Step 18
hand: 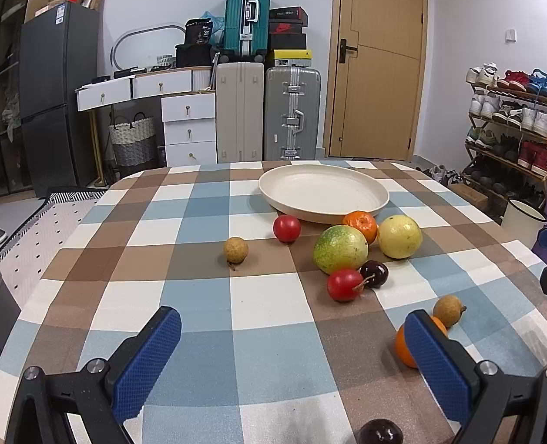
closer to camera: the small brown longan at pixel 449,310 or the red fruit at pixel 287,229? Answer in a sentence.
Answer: The small brown longan is closer to the camera.
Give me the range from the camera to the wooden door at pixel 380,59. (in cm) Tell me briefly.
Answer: About 186.4 cm.
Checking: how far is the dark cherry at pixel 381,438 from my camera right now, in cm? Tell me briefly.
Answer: Roughly 9.7 cm.
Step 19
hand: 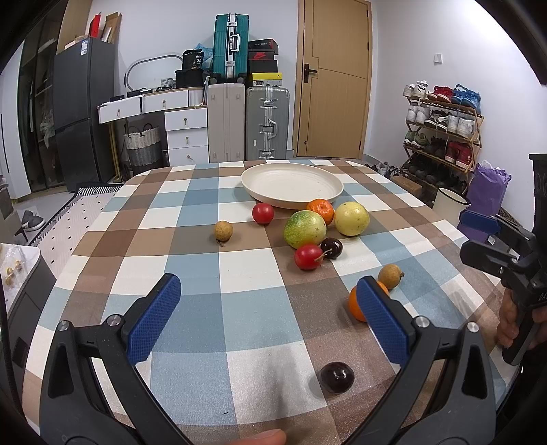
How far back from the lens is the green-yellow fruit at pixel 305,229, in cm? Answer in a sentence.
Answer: The green-yellow fruit at pixel 305,229 sits about 23.2 cm away.
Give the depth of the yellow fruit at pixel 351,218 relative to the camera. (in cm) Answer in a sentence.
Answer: I'd estimate 26.0 cm.
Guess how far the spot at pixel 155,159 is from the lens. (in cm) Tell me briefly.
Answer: Roughly 159.5 cm.
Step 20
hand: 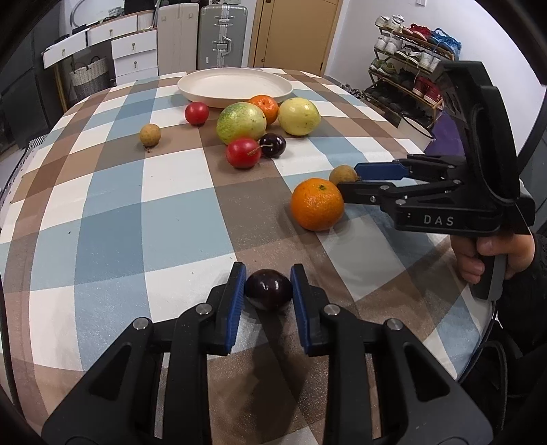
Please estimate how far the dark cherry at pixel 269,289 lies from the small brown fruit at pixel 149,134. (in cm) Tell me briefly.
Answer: Around 19.6 cm.
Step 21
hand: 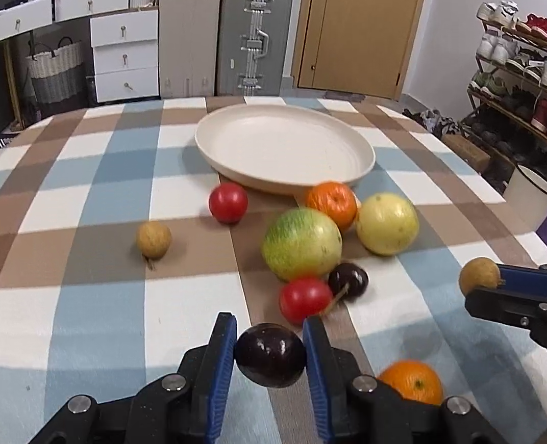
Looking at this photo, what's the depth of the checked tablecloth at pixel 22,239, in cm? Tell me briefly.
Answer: Maybe 20.7 cm.
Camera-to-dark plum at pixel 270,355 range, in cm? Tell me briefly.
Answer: Roughly 10.2 cm from the viewpoint.
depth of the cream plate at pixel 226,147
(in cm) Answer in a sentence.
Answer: I'd estimate 34.3 cm.
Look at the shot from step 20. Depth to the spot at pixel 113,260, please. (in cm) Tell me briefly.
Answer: 12.1 cm.
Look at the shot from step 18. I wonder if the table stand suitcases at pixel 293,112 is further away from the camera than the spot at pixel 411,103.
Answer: No.
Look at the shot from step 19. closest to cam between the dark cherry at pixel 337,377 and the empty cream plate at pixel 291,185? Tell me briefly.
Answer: Should be the dark cherry.
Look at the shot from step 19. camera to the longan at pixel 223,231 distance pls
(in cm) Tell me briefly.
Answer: Somewhere near 25.7 cm.
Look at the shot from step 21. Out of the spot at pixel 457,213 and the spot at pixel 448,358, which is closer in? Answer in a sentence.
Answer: The spot at pixel 448,358 is in front.
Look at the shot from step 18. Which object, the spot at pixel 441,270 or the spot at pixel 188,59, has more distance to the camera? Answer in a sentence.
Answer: It's the spot at pixel 188,59.
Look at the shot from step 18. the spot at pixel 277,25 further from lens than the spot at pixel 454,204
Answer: Yes.
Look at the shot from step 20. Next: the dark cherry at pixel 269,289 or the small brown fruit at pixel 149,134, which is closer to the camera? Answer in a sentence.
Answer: That would be the dark cherry.
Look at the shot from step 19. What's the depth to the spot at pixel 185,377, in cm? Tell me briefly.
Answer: About 11.6 cm.
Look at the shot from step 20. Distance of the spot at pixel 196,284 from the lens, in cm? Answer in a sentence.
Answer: I'd say 12.4 cm.
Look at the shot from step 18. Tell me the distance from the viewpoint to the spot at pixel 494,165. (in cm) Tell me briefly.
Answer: Roughly 127.1 cm.
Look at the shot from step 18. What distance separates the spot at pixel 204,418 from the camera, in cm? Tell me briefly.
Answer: 12.9 cm.
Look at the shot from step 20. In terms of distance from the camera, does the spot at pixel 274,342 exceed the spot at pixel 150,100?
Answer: No.
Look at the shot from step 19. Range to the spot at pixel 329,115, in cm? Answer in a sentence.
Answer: It's 210.0 cm away.
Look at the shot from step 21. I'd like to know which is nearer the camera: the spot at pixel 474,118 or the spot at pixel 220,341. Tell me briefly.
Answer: Looks like the spot at pixel 220,341.
